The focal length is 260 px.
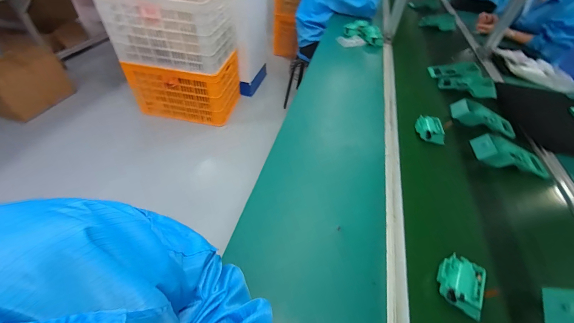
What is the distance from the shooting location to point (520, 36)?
1.33 metres

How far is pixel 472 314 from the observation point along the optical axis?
41.2 cm

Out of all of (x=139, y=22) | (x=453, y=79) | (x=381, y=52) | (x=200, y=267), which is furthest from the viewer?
(x=139, y=22)

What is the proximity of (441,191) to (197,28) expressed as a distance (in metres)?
1.36

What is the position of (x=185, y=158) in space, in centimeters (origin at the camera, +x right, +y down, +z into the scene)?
(-77.8, -2.2, 196.6)

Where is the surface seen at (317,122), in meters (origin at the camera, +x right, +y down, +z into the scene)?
(0.088, -0.111, 0.733)

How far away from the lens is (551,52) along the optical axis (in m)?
1.30

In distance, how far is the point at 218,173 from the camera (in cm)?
195.4

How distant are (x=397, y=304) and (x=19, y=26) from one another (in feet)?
9.13

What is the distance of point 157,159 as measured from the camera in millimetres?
1989

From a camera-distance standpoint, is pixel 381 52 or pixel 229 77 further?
pixel 229 77

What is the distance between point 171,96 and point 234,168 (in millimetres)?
654

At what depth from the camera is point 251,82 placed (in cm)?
203.7

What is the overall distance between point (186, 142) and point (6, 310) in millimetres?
1895

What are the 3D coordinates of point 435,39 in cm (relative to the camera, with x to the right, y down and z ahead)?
(84.1, -69.5, 144.7)

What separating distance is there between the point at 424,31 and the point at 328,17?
1.820 ft

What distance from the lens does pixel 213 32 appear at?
1.40 m

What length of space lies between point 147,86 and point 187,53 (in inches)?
16.96

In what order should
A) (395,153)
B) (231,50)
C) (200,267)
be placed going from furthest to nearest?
(231,50) → (395,153) → (200,267)

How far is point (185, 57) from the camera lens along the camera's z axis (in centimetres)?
148.2

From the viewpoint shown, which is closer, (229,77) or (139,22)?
(139,22)

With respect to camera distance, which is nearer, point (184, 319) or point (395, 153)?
point (184, 319)

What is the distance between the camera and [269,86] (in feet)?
7.10
